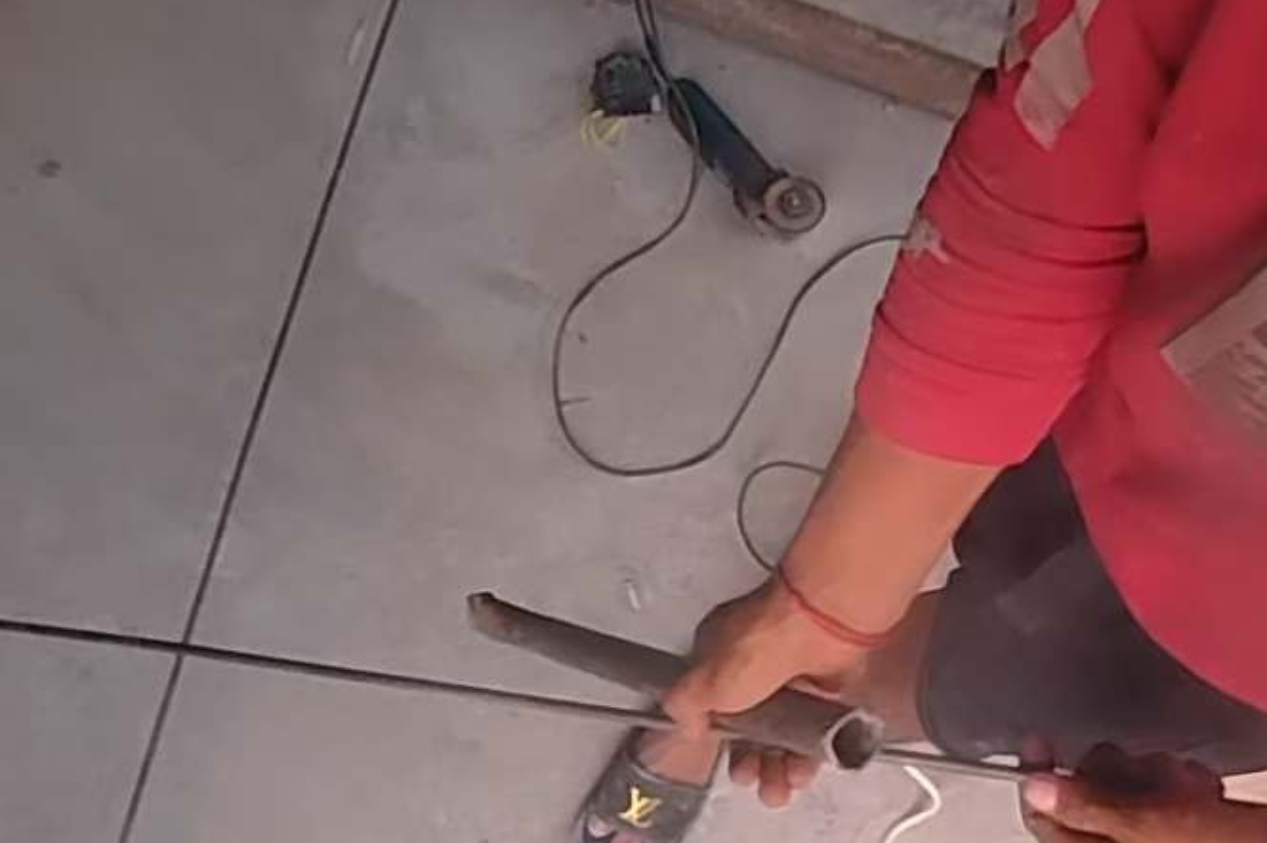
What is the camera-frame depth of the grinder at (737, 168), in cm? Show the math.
Edge pixels: (666, 88), (820, 222)
True size across the view ≈ 25.4 cm
Size in pixels = √((820 − 666)² + (222 − 88)²) = 204 px
Focal length ≈ 1100 px
Depth = focal length × true size / size in pixels = 1100 × 25.4 / 204 = 137.0 cm
